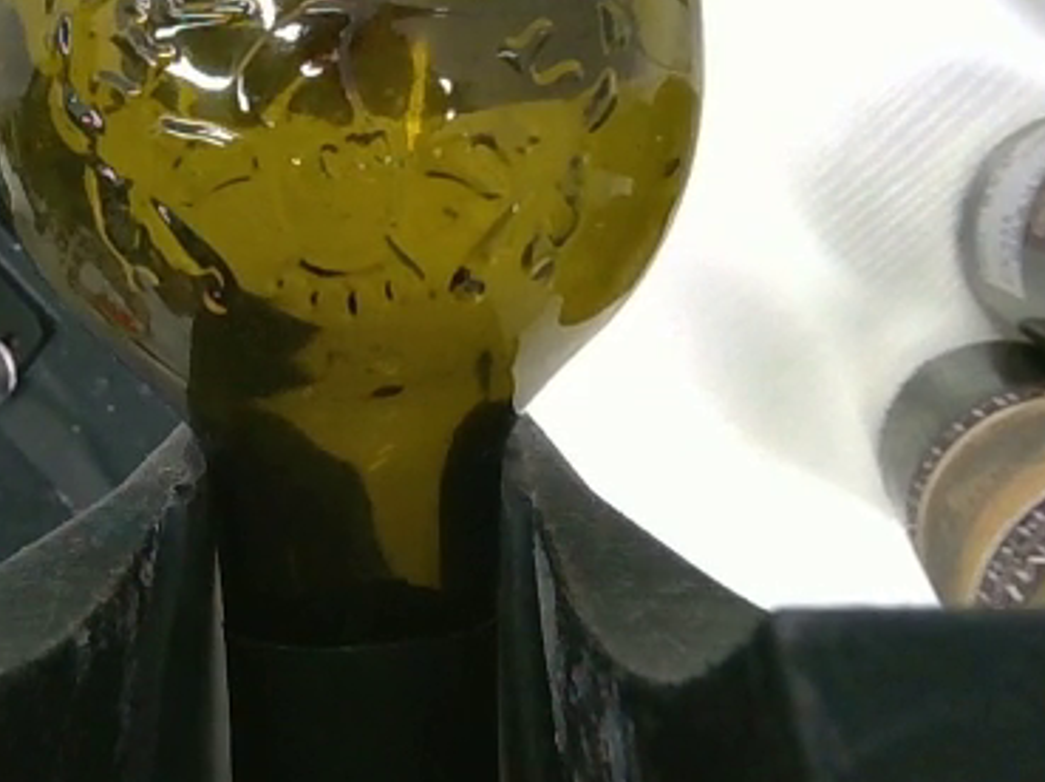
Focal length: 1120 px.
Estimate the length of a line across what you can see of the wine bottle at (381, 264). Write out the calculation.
Real span ≈ 5.7 cm
Opposite edges: (42, 270), (645, 260)
Span in pixels = √((645 - 42)² + (270 - 260)²) = 603 px
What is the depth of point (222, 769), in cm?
11.9
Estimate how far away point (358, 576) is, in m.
0.103
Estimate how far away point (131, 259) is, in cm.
9.7
